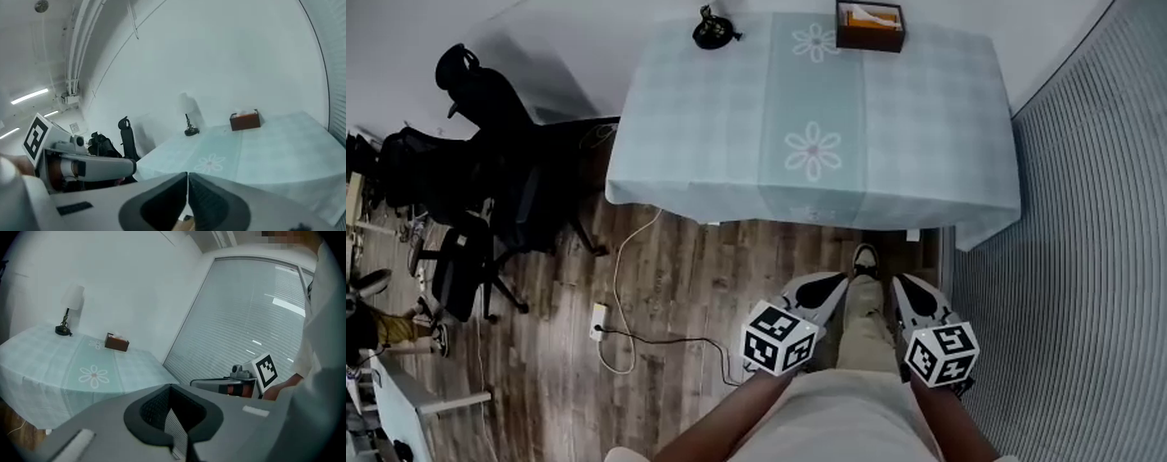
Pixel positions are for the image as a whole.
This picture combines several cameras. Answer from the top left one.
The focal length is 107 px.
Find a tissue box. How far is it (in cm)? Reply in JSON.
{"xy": [245, 121], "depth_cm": 68.1}
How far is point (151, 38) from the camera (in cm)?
99.2
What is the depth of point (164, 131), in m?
1.332
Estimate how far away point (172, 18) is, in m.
0.819
